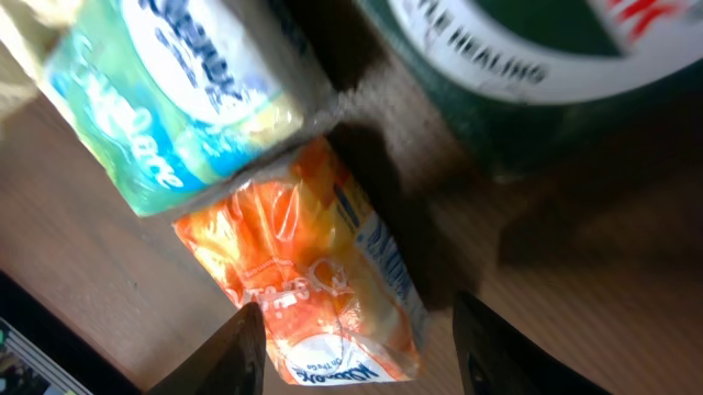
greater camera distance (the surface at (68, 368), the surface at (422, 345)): surface at (68, 368)
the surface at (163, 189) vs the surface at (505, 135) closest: surface at (505, 135)
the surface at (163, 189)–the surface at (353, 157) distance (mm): 54
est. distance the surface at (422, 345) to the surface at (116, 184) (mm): 104
